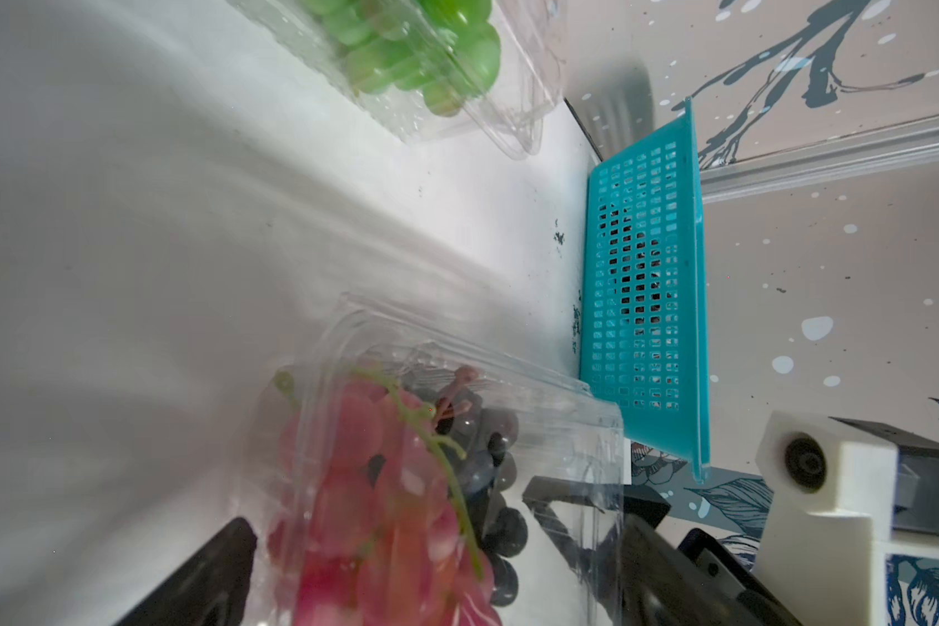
To be in line with the container located at x=297, y=619, the fingertips should slide 3.2cm left.
To be in line with the turquoise basket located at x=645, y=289, the fingertips should slide 20.4cm right.
